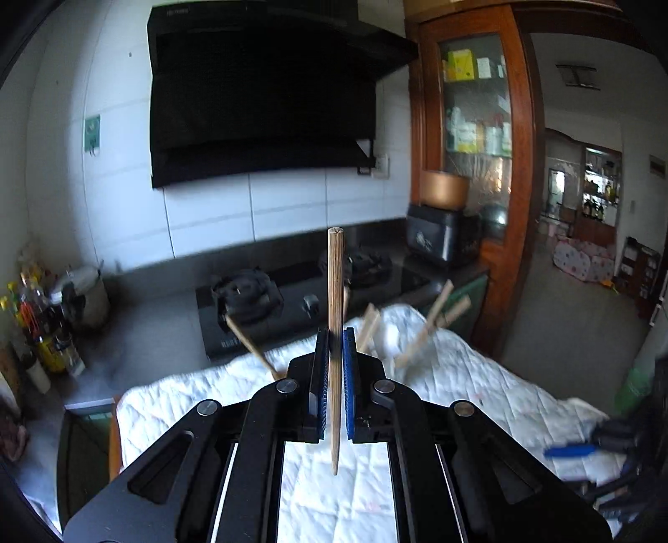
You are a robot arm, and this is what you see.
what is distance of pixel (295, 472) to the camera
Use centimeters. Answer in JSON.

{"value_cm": 27.6}

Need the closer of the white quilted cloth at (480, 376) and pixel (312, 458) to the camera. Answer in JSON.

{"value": "pixel (312, 458)"}

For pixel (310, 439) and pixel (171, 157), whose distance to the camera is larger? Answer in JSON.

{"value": "pixel (171, 157)"}

